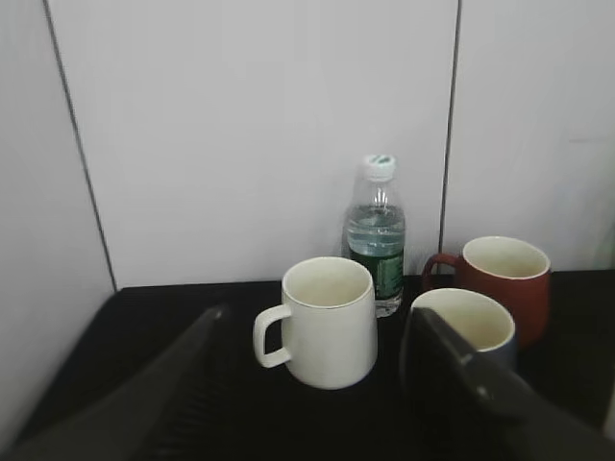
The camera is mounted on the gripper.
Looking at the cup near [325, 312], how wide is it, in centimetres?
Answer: 10.5cm
